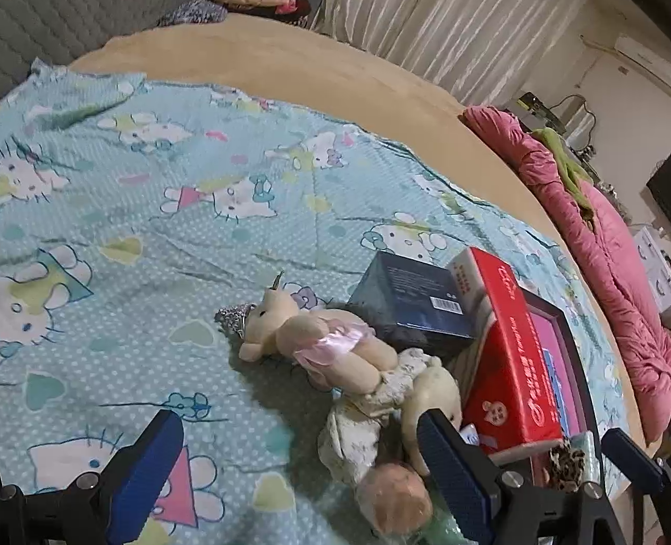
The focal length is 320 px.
depth reading for the bed at pixel (x=253, y=69)	566 mm.
closer to viewer the wrapped peach ball at pixel (x=397, y=498) vs the red carton at pixel (x=510, y=372)	The wrapped peach ball.
farther from camera (the pink dress at pixel (x=342, y=340) vs the dark blue box at pixel (x=410, y=299))	The dark blue box.
camera depth of the blue cartoon-print blanket at pixel (x=97, y=252)	198 mm.
the surface at (x=413, y=441) distance from viewpoint	171 mm.
the surface at (x=332, y=279) z-depth	294 mm.
nearer the camera, the surface at (x=478, y=114) or the surface at (x=408, y=187)	The surface at (x=408, y=187).
